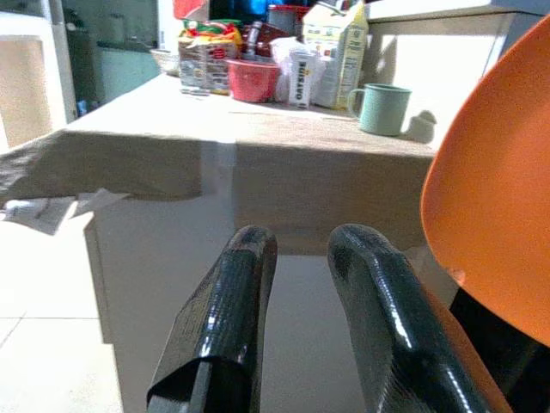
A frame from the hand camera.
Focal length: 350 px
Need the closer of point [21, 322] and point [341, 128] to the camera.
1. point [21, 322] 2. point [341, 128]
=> 2.
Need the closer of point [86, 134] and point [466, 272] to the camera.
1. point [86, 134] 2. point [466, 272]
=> 2.
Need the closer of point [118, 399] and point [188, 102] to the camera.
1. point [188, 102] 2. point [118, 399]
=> 1.
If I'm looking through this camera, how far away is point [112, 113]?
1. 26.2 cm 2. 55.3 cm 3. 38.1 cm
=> 2.
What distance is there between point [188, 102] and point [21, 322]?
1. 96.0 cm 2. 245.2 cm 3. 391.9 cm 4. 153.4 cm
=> 1.
